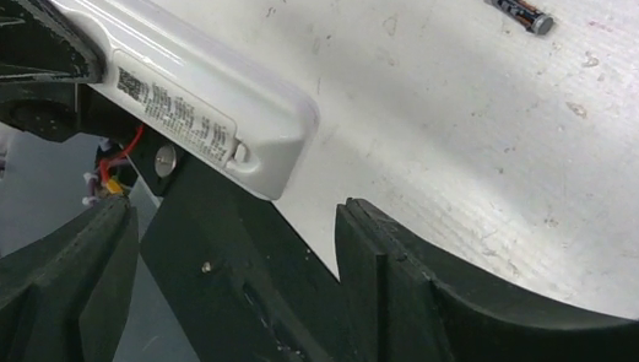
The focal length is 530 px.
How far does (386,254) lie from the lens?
0.10 meters

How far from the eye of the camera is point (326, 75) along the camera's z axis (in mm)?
366

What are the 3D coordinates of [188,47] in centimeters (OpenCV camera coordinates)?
(-4.5, -4.6, 17.5)

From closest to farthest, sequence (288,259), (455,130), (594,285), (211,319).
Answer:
(594,285) → (455,130) → (288,259) → (211,319)

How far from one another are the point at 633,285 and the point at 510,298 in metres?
0.20

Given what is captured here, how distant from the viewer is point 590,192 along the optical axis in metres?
0.26

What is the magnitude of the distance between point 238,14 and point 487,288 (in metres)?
0.39

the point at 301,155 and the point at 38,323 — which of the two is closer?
the point at 38,323

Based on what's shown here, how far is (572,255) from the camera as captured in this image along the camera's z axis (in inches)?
10.39

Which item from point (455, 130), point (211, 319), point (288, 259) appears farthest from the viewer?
point (211, 319)

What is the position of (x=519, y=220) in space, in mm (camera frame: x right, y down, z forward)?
(97, 19, 279)

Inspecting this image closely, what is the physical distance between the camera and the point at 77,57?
185mm

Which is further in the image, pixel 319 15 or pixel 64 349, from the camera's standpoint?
pixel 319 15

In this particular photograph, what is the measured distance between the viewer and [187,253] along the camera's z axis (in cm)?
43.4

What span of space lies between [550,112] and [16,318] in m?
0.26

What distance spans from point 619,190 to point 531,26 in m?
0.09

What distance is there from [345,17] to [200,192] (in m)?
0.18

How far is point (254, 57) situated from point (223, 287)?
0.591 feet

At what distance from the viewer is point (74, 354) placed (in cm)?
9.2

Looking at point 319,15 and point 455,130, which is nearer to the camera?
point 455,130

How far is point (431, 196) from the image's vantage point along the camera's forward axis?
0.31 meters

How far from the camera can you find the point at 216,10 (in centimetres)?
45.2

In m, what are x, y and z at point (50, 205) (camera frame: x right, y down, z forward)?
(-0.322, 0.031, 0.605)
